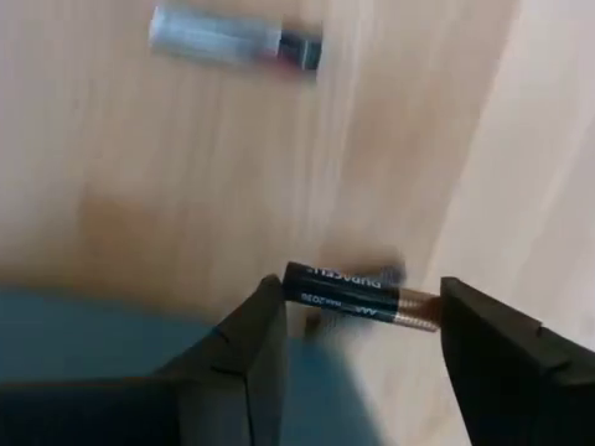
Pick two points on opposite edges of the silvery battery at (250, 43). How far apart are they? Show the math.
Physical size ≈ 5.2 cm
Opposite edges: (151, 25), (321, 56)
Size in the image = √((321 − 151)² + (56 − 25)²) = 173 px
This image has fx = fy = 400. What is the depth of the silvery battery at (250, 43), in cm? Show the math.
Distance from the camera = focal length × physical size ÷ size in the image = 400 × 5.2 ÷ 173 = 12.0 cm
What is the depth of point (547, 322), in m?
0.195
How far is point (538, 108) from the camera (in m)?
0.146
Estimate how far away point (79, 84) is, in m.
0.126
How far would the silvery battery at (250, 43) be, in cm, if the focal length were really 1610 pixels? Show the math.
Distance from the camera = focal length × physical size ÷ size in the image = 1610 × 5.2 ÷ 173 = 48.4 cm
